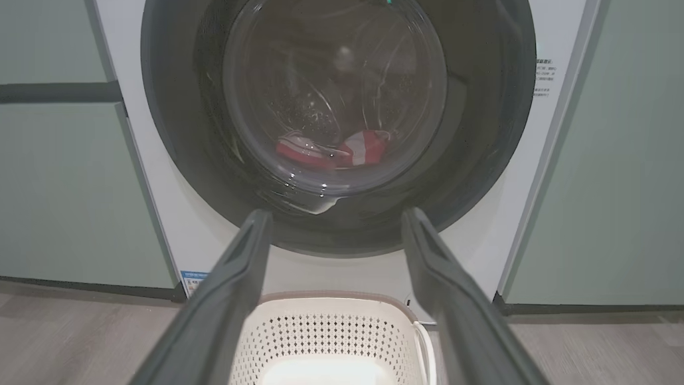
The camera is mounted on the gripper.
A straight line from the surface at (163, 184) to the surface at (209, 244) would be 0.133 m long.
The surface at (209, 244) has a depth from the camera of 0.601 m.
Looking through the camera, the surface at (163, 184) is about 0.546 m away.
